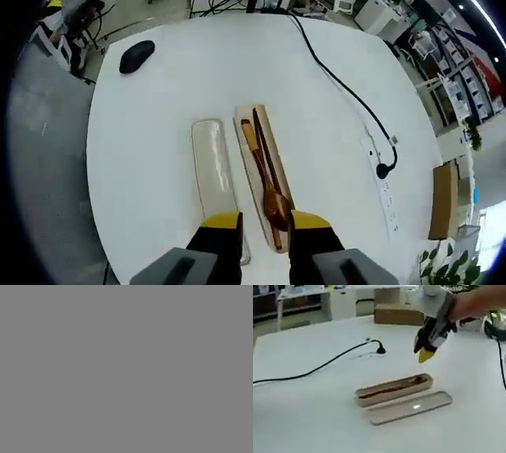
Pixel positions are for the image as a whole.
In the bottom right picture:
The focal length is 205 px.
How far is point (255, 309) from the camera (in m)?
3.64
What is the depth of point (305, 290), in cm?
259.1
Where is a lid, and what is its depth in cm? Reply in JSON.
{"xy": [408, 407], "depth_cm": 53.5}
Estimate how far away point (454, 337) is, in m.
1.00
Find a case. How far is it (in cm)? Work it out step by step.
Location: (393, 389)
Endpoints: (357, 399), (433, 380)
Size in pixels = √((433 - 357)² + (399 - 380)²) = 78 px
Physical size ≈ 23.1 cm
Distance = focal length · physical size / size in pixels = 205 · 23.1 / 78 = 60.7 cm
